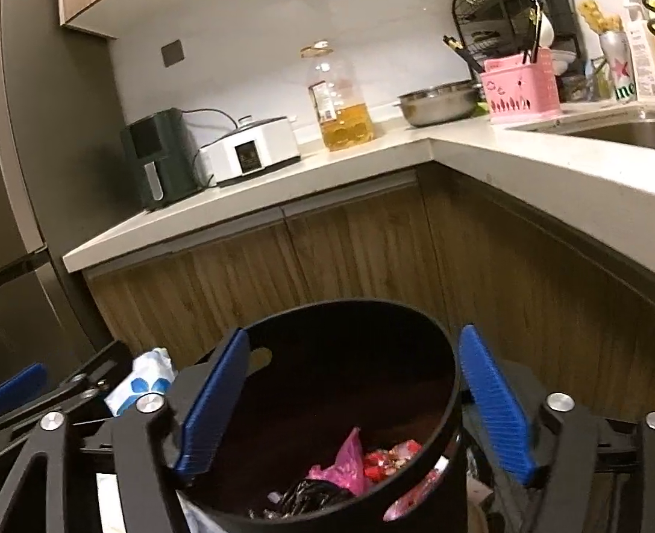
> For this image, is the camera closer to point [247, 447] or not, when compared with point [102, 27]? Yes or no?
yes
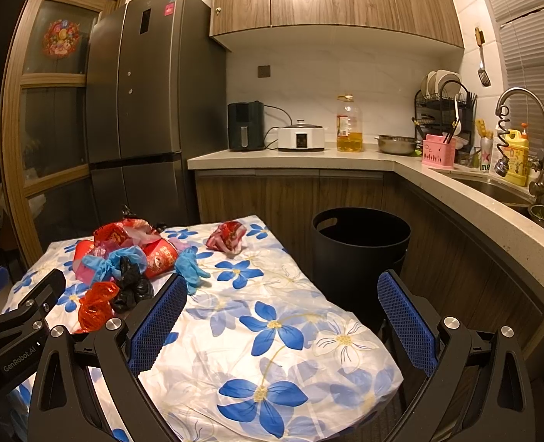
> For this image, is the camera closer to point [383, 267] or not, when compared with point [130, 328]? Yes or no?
no
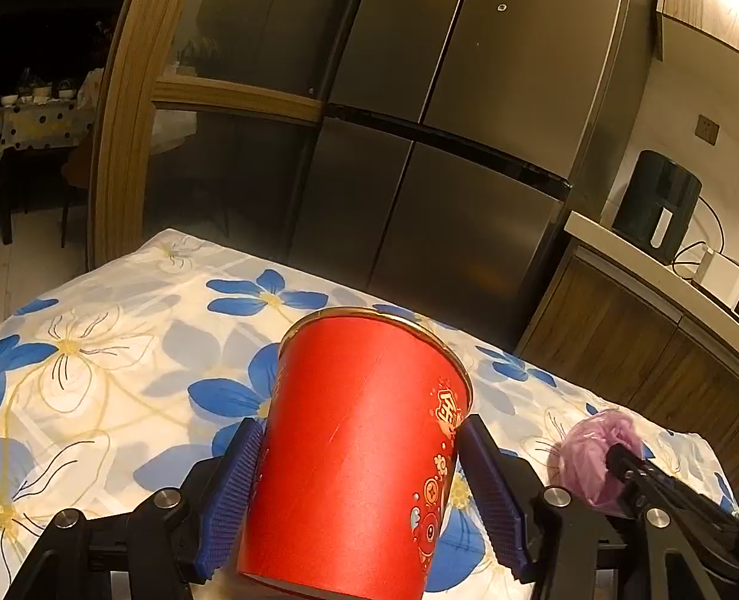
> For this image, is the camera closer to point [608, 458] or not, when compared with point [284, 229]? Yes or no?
yes
